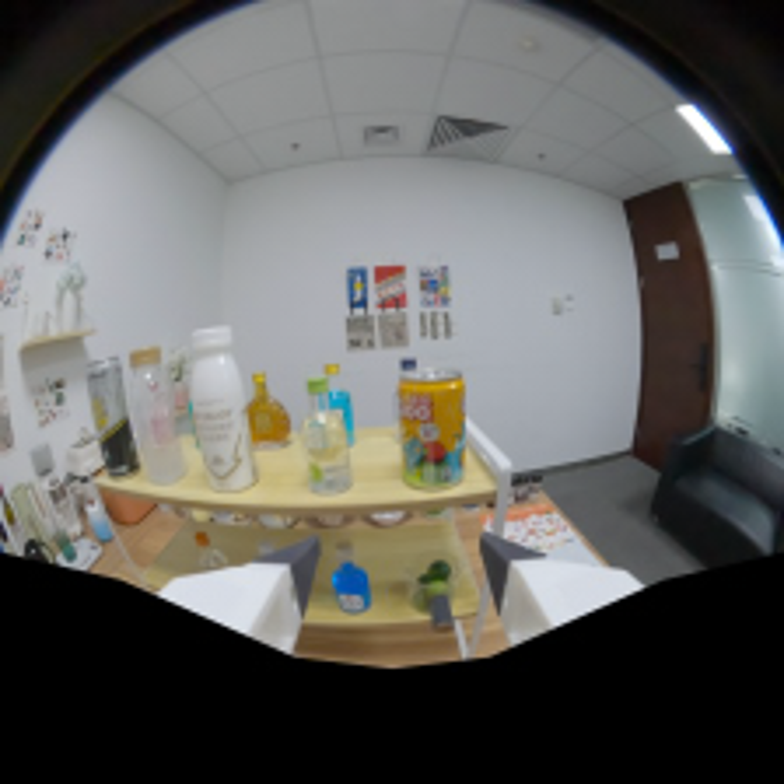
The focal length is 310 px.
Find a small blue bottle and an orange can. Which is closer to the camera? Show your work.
Small blue bottle: at (348, 582), depth ≈ 27.4 cm
Orange can: at (432, 400), depth ≈ 22.8 cm
Depths: 22.8 < 27.4
Closer: orange can
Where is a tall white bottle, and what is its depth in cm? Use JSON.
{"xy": [218, 400], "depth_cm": 23.0}
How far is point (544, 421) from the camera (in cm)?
219.5
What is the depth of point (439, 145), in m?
1.582
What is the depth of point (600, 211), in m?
1.862
